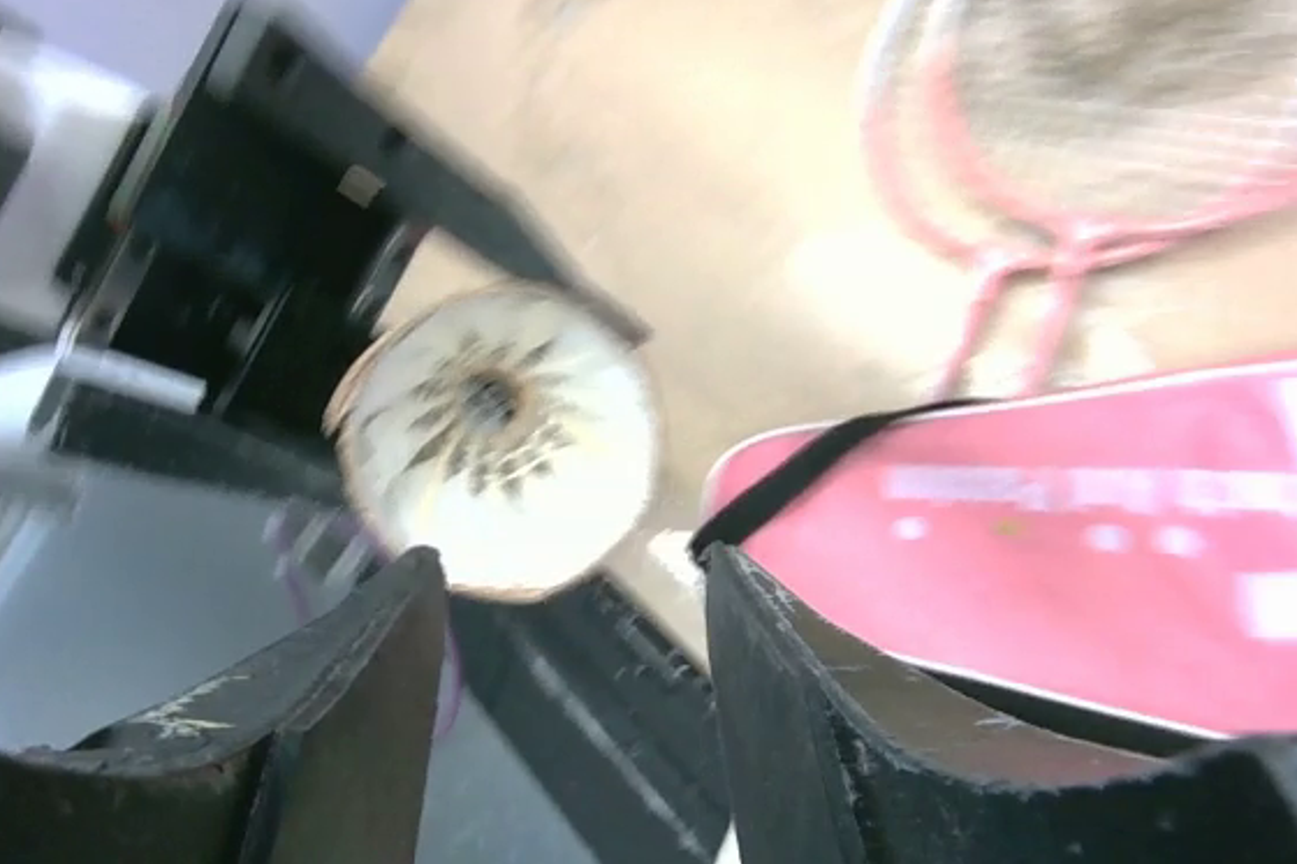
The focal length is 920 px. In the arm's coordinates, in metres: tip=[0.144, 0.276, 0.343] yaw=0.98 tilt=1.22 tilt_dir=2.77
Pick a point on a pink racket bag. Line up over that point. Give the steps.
Pink racket bag: pixel (1089, 547)
Where the gripper would land: (937, 663)
Offset right in the picture ≈ 0.069 m
Offset up in the picture ≈ 0.042 m
Picture right, in the arm's axes = (cos(yaw), sin(yaw)) = (cos(0.98), sin(0.98)) = (0.557, 0.830)
Picture up, in the arm's axes = (-sin(yaw), cos(yaw)) = (-0.830, 0.557)
Move = offset right × picture right + offset up × picture up = 0.069 × (0.557, 0.830) + 0.042 × (-0.830, 0.557) = (0.004, 0.081) m
New position = tip + move = (0.144, 0.276) + (0.004, 0.081) = (0.148, 0.357) m
Distance to move = √(0.004² + 0.081²) = 0.081 m
Lined up to begin with (within 0.02 m)? 0.081 ≥ 0.02, so no
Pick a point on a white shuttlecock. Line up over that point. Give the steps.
White shuttlecock: pixel (494, 425)
Where the gripper would land: (937, 663)
Offset right in the picture ≈ -0.041 m
Offset up in the picture ≈ 0.040 m
Picture right, in the arm's axes = (cos(yaw), sin(yaw)) = (cos(0.98), sin(0.98)) = (0.557, 0.830)
Picture up, in the arm's axes = (-sin(yaw), cos(yaw)) = (-0.830, 0.557)
Move = offset right × picture right + offset up × picture up = -0.041 × (0.557, 0.830) + 0.040 × (-0.830, 0.557) = (-0.056, -0.012) m
New position = tip + move = (0.144, 0.276) + (-0.056, -0.012) = (0.088, 0.264) m
Distance to move = √((-0.056)² + (-0.012)²) = 0.057 m
Lined up to begin with (within 0.02 m)? 0.057 ≥ 0.02, so no
